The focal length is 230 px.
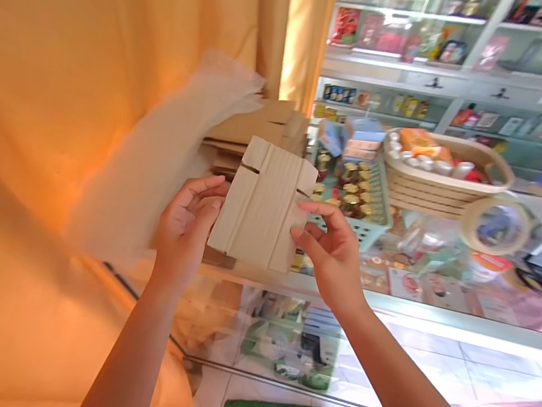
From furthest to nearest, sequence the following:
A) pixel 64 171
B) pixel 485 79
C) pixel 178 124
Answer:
pixel 485 79 > pixel 178 124 > pixel 64 171

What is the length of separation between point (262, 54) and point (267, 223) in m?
0.519

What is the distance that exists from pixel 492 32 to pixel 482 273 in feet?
5.143

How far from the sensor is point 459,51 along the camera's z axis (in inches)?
57.33

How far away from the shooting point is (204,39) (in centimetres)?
51.7

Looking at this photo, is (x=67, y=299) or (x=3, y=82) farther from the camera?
(x=67, y=299)

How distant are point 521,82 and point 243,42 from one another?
5.593 feet

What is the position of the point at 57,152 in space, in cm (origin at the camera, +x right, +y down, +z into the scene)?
(-31.0, -7.4, 33.7)

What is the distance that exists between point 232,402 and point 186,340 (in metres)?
0.351

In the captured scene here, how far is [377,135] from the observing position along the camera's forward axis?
1.505ft

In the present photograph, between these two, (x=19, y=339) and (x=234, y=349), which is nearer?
(x=19, y=339)

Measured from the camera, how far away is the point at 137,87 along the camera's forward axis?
0.433m

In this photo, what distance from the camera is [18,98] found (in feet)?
0.883

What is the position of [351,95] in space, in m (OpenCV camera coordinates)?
(0.562, -0.756, 1.627)

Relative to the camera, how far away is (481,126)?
1544mm

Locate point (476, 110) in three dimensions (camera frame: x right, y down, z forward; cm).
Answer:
(135.6, -61.2, 153.6)

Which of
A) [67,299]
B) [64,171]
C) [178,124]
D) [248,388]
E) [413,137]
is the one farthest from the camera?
[248,388]

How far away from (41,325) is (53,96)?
0.979 feet

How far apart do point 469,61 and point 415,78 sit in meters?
0.351

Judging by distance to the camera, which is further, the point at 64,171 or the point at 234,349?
the point at 234,349

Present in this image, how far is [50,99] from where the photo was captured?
0.999 feet

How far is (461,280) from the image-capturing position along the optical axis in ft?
1.883

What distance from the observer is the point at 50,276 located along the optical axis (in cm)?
30.2
